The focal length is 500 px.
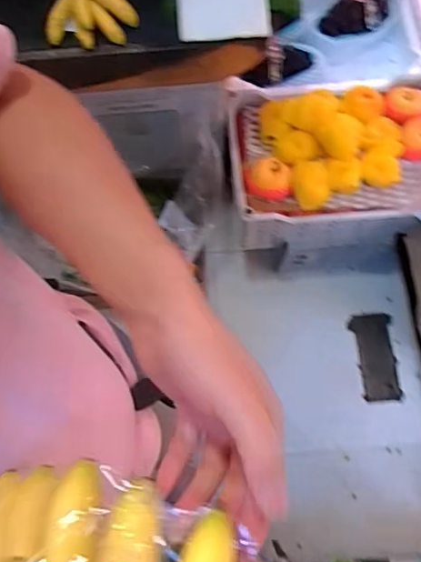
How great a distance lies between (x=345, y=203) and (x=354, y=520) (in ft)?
2.67

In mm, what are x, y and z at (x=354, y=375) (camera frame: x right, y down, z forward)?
(414, 266, 1487)

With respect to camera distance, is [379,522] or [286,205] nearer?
[286,205]

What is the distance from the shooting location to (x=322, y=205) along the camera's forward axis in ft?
3.67

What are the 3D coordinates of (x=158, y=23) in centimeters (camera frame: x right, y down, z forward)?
(-8.6, -43.0, 79.7)

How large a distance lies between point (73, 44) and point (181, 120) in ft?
1.30

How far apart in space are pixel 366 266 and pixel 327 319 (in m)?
0.20

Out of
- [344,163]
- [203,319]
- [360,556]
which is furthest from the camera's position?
[360,556]

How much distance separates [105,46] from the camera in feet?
2.55

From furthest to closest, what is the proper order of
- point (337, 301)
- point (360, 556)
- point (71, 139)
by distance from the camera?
point (337, 301) → point (360, 556) → point (71, 139)

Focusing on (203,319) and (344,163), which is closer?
(203,319)

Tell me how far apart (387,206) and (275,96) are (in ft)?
1.26

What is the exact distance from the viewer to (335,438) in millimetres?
1437

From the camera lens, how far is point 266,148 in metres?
1.17

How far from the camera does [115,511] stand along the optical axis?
0.25m

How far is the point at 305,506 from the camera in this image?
1.39 metres

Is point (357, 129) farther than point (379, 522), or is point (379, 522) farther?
point (379, 522)

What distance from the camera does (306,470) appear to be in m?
1.42

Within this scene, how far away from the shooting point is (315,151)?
3.763 feet

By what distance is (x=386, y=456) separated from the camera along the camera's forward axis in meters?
1.44

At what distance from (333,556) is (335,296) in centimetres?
67.7

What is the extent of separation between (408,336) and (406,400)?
184mm

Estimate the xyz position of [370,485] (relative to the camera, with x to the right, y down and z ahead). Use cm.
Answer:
(42.4, 53.4, 140.0)
